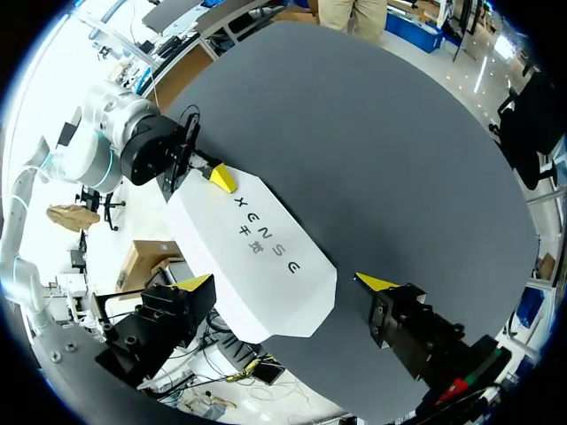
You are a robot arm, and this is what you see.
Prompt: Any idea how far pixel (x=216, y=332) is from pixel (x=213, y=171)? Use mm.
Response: Somewhere around 1204 mm.

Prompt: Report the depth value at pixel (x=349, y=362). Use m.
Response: Maybe 0.246 m.

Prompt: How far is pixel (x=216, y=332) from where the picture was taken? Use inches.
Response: 39.1 in, roughly.

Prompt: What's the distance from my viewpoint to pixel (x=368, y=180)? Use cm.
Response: Looks like 28.5 cm.

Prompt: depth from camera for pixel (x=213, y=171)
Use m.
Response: It's about 0.218 m away.

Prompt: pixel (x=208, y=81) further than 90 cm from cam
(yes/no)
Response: no

